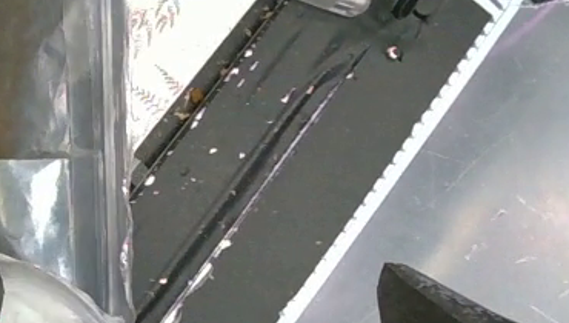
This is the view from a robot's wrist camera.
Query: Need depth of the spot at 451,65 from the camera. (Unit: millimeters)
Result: 462
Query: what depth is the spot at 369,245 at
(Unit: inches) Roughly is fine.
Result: 17
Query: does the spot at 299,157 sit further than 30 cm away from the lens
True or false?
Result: True.
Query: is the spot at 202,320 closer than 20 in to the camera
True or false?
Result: True.
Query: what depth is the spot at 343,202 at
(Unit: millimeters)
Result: 434
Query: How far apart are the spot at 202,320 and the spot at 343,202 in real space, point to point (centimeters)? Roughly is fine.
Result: 12
